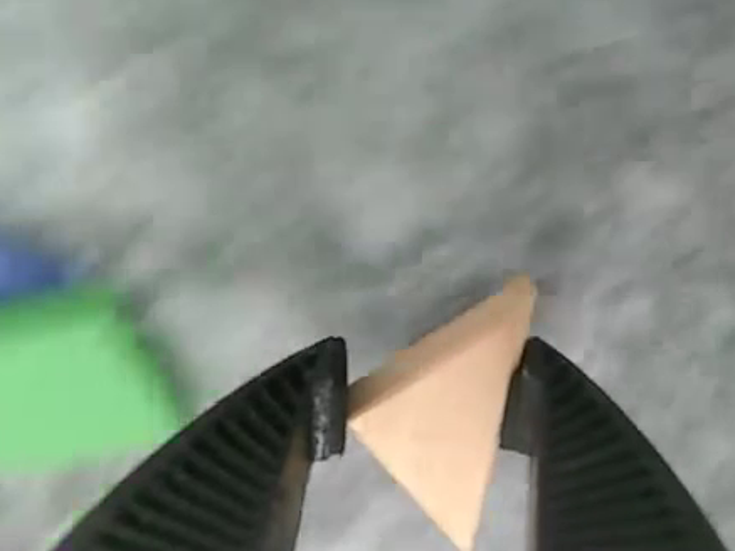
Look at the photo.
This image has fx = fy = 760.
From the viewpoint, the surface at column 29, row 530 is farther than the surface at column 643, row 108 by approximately 5.6 cm.
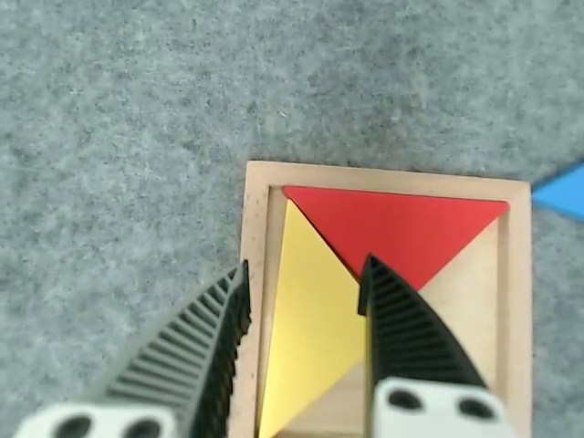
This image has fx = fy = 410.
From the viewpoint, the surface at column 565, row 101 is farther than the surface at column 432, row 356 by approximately 10.8 cm.
